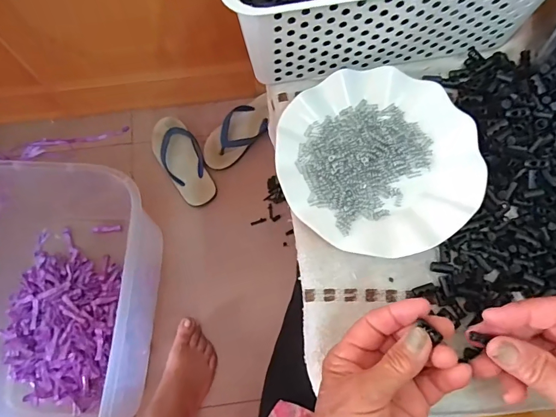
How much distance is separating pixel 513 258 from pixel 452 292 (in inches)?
2.55

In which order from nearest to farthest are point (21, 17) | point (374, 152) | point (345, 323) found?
point (345, 323)
point (374, 152)
point (21, 17)

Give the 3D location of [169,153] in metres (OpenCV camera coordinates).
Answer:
(-0.250, -0.127, 0.895)

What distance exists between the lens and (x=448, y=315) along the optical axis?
13.00 inches

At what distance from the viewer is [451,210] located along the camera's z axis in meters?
0.344

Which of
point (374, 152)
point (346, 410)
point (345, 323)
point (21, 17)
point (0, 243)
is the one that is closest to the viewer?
point (346, 410)

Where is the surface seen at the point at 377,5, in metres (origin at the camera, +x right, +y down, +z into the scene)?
(0.080, -0.165, 0.315)

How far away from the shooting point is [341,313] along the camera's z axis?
0.337 m

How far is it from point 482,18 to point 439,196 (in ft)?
0.554

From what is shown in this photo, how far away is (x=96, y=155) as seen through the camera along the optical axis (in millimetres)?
917

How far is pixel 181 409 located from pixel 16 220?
542 mm

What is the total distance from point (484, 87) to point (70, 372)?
837mm

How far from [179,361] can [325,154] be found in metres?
0.558

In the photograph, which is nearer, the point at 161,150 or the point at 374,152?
the point at 374,152

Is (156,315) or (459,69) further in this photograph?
(156,315)

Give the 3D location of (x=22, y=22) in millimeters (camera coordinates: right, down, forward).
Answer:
(-452, -328, 685)

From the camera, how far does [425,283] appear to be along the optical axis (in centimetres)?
33.9

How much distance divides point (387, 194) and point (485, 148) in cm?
9.9

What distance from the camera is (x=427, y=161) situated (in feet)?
1.215

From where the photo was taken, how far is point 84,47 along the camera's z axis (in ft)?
2.520

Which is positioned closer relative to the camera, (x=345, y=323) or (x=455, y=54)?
(x=345, y=323)

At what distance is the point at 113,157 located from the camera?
912 millimetres

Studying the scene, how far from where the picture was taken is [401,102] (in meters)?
0.385
